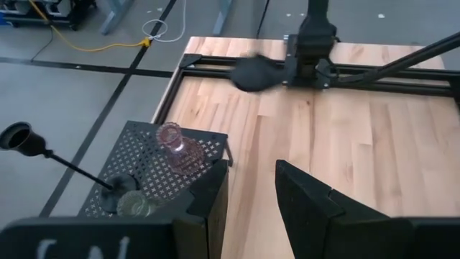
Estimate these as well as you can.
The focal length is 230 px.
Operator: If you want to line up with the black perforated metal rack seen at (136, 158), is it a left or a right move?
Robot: To bring the tool in line with the black perforated metal rack, nudge it left.
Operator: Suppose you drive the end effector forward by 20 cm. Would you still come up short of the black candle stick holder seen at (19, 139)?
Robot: No.
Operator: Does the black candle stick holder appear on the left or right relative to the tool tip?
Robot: The black candle stick holder lies to the gripper's left.
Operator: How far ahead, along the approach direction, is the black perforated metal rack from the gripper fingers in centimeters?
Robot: Moving straight along its axis, the tool tip reaches the level of the black perforated metal rack after 29.7 cm.
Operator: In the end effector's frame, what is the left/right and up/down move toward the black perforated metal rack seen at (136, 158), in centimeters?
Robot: The in-plane displacement from the gripper axis to the black perforated metal rack seen at (136, 158) amounts to 19.0 cm left and 14.2 cm down.
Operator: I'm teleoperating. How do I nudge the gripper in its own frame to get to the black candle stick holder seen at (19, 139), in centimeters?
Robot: Using the gripper's own axes, the move from the fingertips to the black candle stick holder seen at (19, 139) is 22.5 cm left, 3.2 cm down and 11.9 cm forward.
